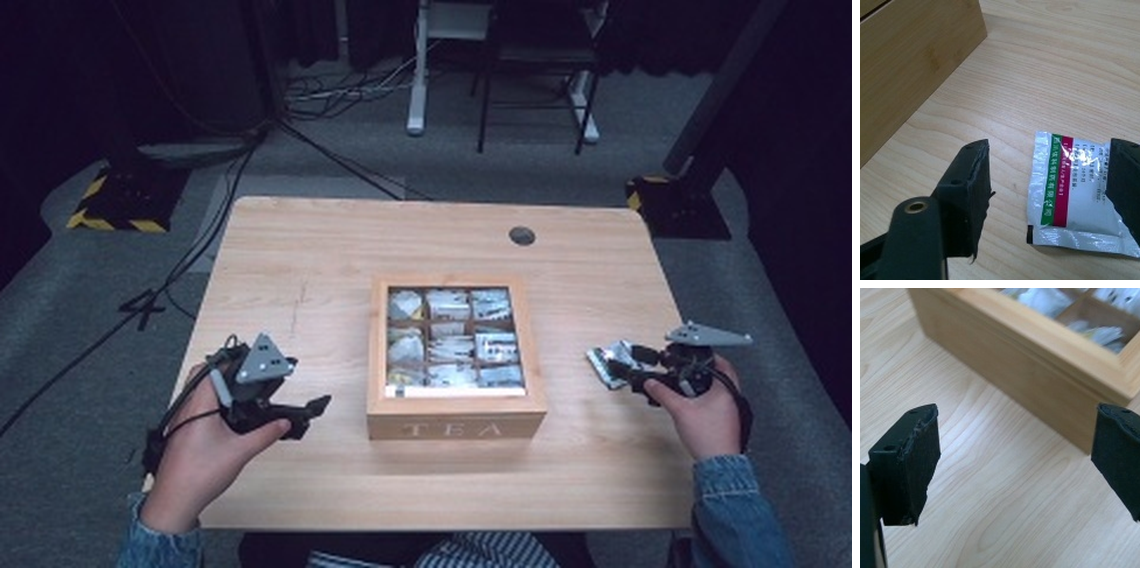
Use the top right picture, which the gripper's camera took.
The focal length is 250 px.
Query: what depth is the sachet at <1072, 193> at
(Unit: centimetres) Leave out the unit.
Result: 13.7
Query: I want to know how far the surface at <1051, 62> is from the camera. (Unit: centimetres) Leave out the unit.
Result: 21.7
Query: What is the distance between the camera and the surface at <1007, 20>? (Unit: centimetres) Leave out the unit.
Result: 26.6
Query: Which is closer to the camera if you compare the surface at <1061, 20> and the surface at <1051, 249>?
Result: surface at <1051, 249>
Query: From where the camera stands, is the surface at <1116, 109> or the surface at <991, 62> closer?
Result: surface at <1116, 109>
Query: Tell me how far into the scene the surface at <991, 85> sits, measured from the camera. (Unit: centimetres) Leave out the unit.
Result: 21.4
